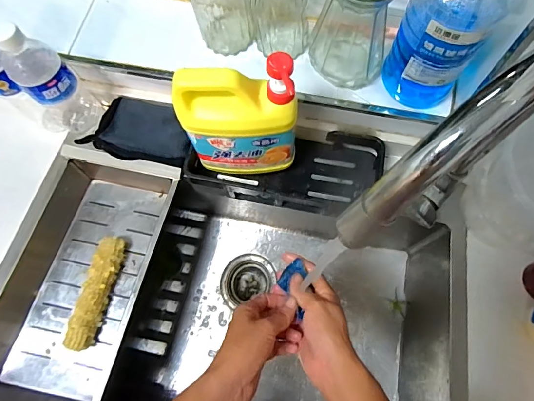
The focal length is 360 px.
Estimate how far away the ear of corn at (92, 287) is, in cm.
54.4
